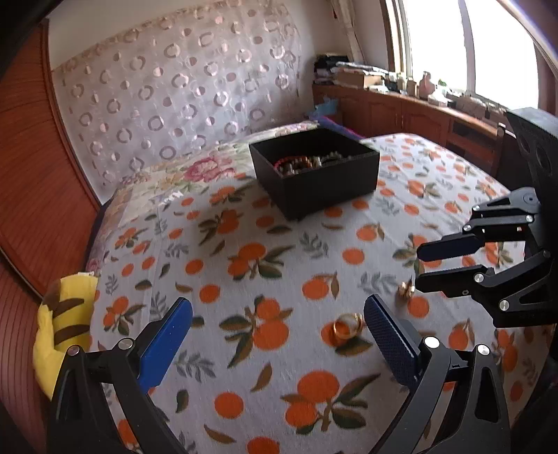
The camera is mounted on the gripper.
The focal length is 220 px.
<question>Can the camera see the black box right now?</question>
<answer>Yes.</answer>
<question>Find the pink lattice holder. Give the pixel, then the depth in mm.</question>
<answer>No pink lattice holder in view.</answer>
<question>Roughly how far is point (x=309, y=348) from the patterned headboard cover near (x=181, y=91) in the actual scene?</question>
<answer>2078 millimetres.</answer>
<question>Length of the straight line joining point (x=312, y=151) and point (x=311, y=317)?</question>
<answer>259 millimetres.</answer>
